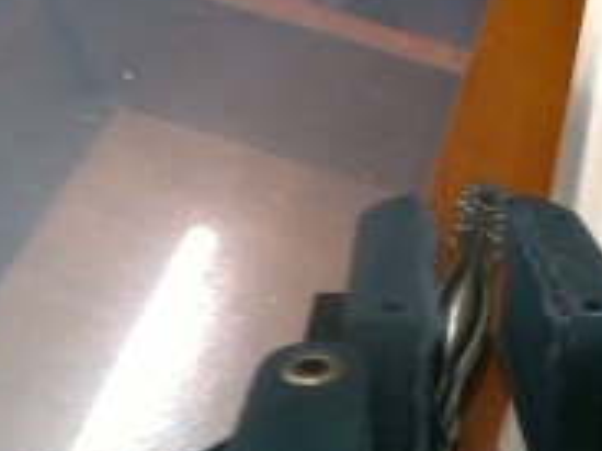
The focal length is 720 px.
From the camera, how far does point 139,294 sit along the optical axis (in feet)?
0.51

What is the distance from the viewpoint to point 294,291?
148 millimetres

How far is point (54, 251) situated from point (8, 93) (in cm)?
4.4

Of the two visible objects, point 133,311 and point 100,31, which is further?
point 100,31

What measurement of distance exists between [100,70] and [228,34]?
32mm

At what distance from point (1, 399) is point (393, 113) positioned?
0.10m

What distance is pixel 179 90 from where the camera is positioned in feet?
0.58

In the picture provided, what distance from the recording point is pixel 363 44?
180 mm

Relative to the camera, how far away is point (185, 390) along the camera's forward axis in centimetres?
13.2

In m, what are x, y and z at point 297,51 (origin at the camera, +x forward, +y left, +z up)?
(0.180, 0.000, 0.044)

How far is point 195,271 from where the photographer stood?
152 mm

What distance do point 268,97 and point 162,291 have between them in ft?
0.18

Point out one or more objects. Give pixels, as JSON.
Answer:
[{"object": "twisted brass handle", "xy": [455, 327]}]

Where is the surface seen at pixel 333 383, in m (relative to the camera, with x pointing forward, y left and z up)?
(0.069, -0.003, -0.015)

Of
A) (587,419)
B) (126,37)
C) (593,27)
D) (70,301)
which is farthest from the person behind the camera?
(593,27)

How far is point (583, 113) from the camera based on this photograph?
0.23 meters

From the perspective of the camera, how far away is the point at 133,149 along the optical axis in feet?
0.56

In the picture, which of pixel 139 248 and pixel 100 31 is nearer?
pixel 139 248
